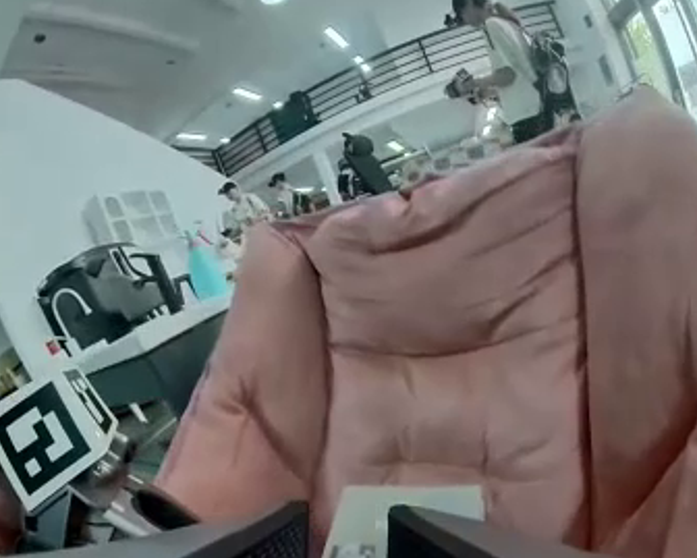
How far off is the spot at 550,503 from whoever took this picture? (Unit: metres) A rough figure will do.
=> 0.22
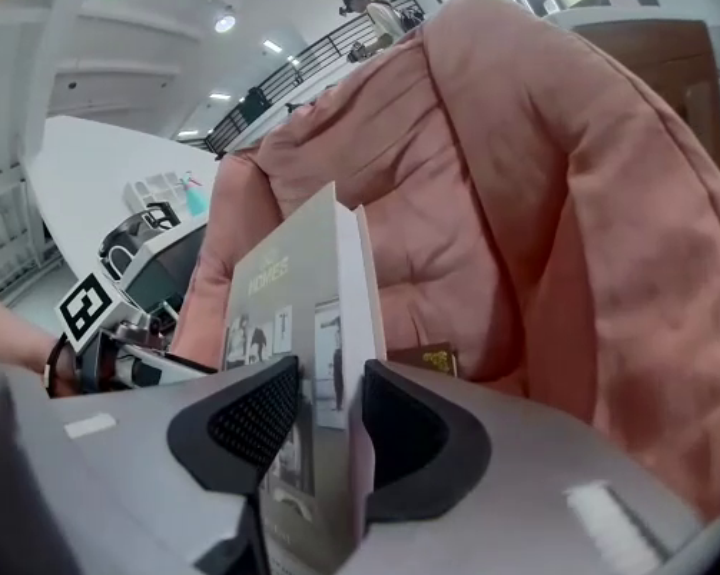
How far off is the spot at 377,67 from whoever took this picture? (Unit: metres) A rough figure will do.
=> 0.23
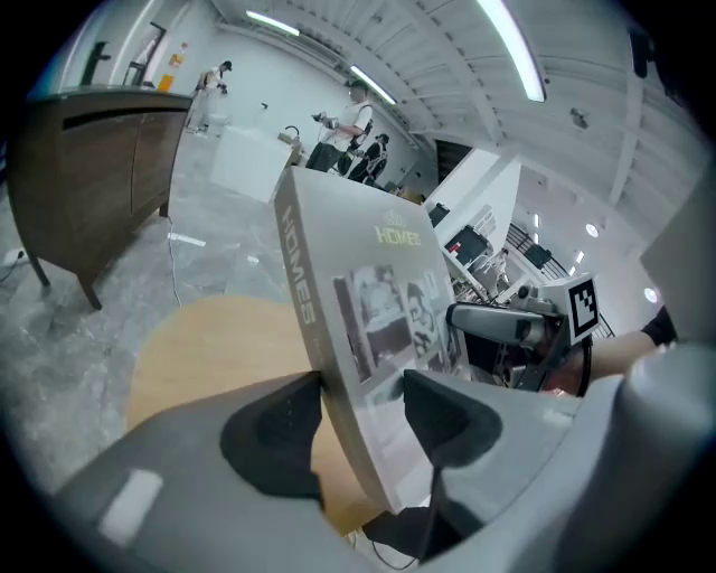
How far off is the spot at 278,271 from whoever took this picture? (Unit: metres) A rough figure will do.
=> 1.08
